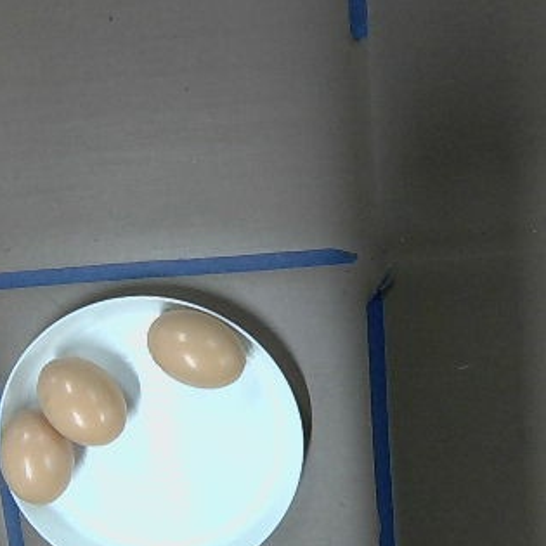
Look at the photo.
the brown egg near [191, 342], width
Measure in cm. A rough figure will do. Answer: Looks like 6 centimeters.
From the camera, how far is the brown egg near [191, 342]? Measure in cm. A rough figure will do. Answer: The brown egg near [191, 342] sits about 45 centimeters away.
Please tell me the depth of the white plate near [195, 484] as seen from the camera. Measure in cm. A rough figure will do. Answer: Estimated at 50 centimeters.
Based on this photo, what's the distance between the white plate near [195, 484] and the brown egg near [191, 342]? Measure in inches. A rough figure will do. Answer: It's about 4 inches.
